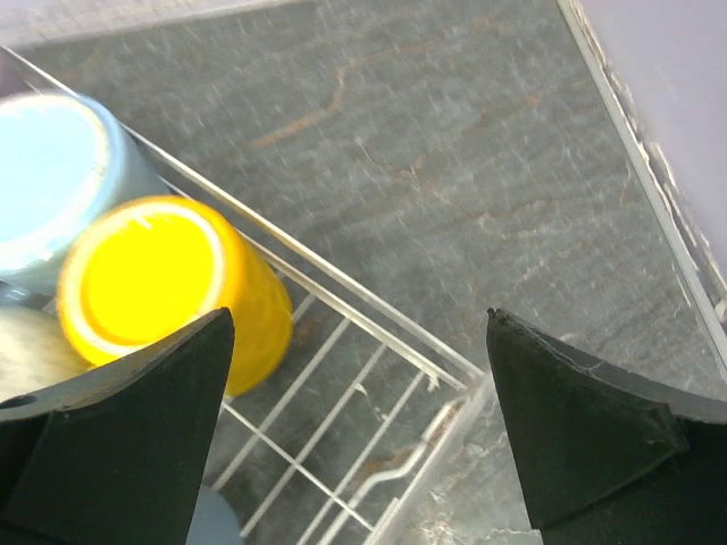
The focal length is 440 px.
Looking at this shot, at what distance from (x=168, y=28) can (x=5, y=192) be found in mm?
297

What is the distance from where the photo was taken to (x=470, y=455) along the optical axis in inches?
10.81

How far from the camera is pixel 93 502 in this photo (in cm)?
7.2

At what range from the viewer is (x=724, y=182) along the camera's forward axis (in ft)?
1.014

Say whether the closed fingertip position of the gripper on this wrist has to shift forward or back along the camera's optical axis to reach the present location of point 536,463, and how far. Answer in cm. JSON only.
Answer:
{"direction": "back", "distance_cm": 4.1}

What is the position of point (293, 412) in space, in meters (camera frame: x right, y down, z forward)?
(-0.046, 0.091, 0.290)

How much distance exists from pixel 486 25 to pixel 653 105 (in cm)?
16.0

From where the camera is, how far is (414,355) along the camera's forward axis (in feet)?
0.982

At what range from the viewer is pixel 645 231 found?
0.322 meters

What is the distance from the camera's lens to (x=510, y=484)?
26.8cm

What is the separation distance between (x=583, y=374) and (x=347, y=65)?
1.232ft

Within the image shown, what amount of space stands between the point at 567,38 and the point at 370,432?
0.377m

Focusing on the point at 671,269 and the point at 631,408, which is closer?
the point at 631,408

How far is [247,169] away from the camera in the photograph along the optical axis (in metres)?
0.362

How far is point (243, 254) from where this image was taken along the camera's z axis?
19.1 cm

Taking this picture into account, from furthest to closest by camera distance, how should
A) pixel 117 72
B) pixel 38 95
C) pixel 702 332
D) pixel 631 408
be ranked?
pixel 117 72
pixel 702 332
pixel 38 95
pixel 631 408

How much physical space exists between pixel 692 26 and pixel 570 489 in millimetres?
372

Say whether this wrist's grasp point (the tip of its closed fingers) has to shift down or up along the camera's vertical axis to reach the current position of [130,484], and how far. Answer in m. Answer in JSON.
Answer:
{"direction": "down", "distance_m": 0.023}

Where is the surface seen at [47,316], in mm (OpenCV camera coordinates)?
(-150, 20, 209)

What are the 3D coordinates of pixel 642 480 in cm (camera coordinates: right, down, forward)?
(4.3, 3.2, 6.8)

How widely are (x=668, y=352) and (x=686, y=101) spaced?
7.57 inches

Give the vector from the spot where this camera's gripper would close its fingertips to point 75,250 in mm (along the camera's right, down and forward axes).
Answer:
(-125, -27, 45)

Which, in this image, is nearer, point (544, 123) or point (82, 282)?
point (82, 282)

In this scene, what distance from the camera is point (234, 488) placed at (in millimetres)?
275

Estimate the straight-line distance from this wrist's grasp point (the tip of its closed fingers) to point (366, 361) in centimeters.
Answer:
15.6

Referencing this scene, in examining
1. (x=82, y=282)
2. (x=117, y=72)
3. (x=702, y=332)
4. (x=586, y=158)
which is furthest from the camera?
(x=117, y=72)
